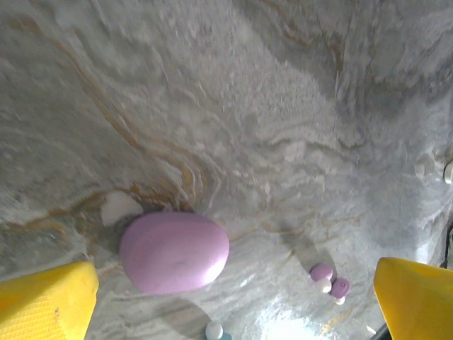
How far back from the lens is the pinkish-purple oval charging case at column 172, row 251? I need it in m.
Around 0.14 metres.
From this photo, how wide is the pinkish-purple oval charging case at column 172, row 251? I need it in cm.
Around 6 centimetres.
